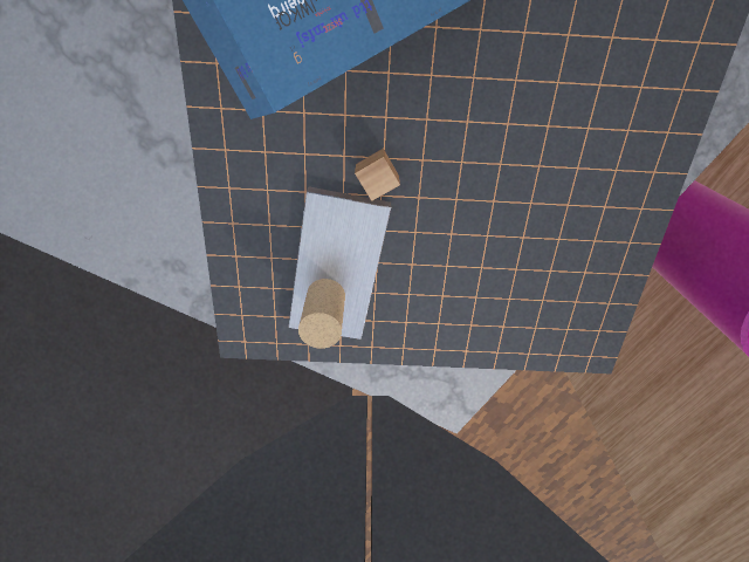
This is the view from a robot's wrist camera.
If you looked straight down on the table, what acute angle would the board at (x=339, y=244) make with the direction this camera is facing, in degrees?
11
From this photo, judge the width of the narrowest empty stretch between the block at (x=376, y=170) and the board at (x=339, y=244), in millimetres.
6
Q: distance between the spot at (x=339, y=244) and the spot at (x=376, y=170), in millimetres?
60
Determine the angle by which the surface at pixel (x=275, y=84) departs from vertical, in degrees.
57
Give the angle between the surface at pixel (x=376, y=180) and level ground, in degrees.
0
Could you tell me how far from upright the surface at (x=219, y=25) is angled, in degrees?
34
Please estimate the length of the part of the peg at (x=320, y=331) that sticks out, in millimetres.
44
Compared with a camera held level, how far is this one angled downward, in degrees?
61
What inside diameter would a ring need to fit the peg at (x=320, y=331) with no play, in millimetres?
28
